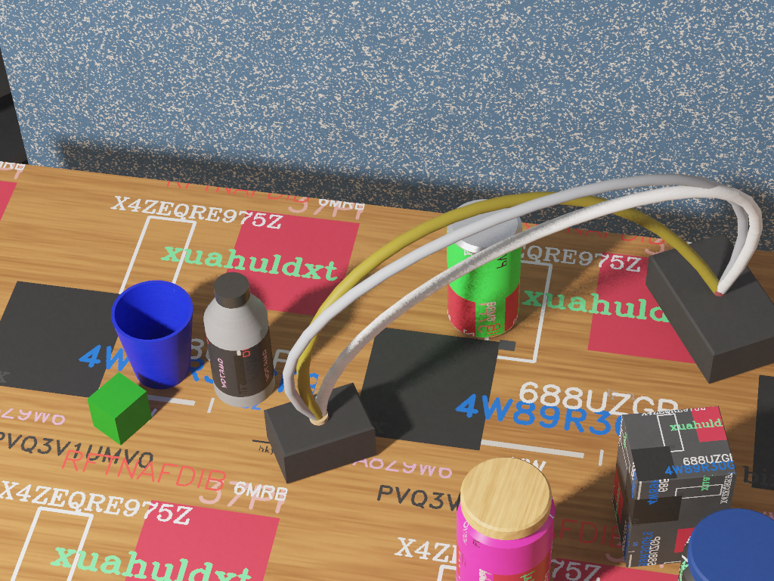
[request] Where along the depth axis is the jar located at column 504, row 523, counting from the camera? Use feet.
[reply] Approximately 4.5 feet
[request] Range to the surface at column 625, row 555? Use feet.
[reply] Approximately 5.0 feet
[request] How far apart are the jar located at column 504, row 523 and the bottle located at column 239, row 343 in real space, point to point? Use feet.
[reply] Approximately 1.0 feet
